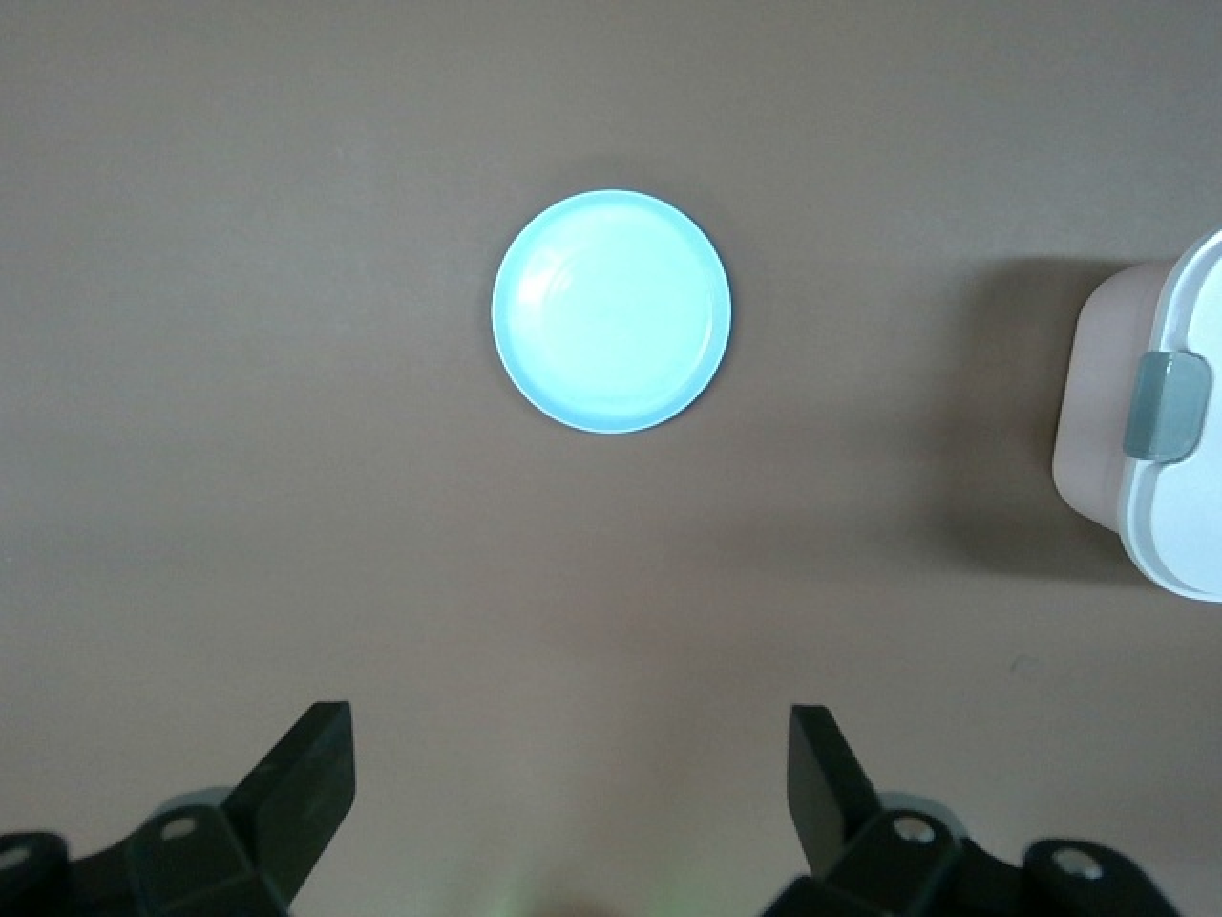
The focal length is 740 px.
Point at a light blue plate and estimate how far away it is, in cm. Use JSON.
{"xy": [613, 291], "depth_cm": 58.1}
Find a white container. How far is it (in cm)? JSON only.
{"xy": [1138, 438], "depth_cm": 44.4}
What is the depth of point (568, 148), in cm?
57.1
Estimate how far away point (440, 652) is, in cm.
64.6
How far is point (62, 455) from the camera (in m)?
0.63
